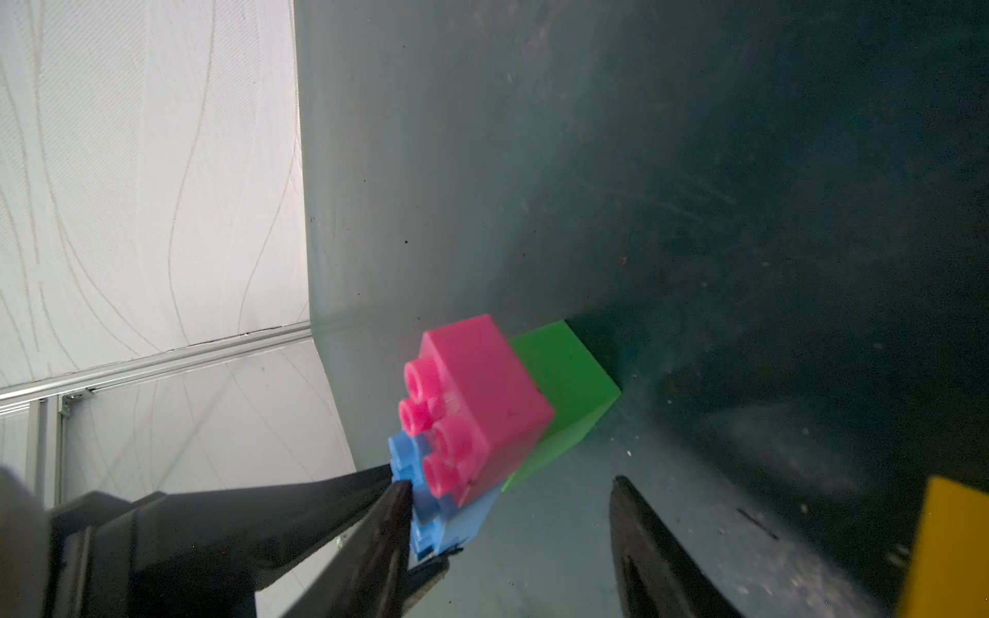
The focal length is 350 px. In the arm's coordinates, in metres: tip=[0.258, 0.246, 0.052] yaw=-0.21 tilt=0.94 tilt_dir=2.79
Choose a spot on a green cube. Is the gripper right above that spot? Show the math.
Green cube: at (567, 384)
Spot straight below the gripper: (611, 430)
Error right in the image ≈ -0.008 m
Error up in the image ≈ 0.019 m
Image right, in the arm's axes = (cos(yaw), sin(yaw)) = (cos(-0.21), sin(-0.21)) = (0.978, -0.208)
Image up, in the arm's axes = (-sin(yaw), cos(yaw)) = (0.208, 0.978)
Move = error right × image right + error up × image up = -0.008 × (0.978, -0.208) + 0.019 × (0.208, 0.978) = (-0.004, 0.020) m
Target = tip + move = (0.258, 0.246) + (-0.004, 0.020) = (0.254, 0.266) m
Distance to move = √((-0.004)² + 0.020²) = 0.02040 m
Lined up (within 0.02 m)? 0.02040 ≥ 0.02, so no
